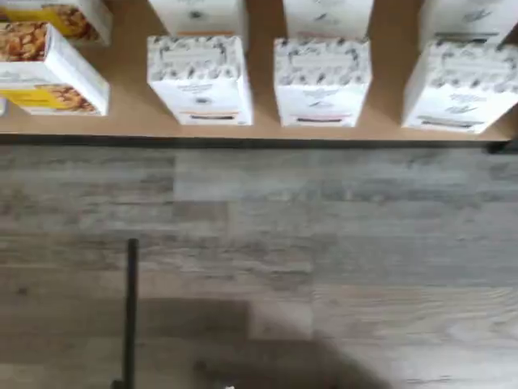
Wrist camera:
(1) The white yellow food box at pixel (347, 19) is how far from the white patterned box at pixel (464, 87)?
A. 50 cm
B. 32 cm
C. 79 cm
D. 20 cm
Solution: D
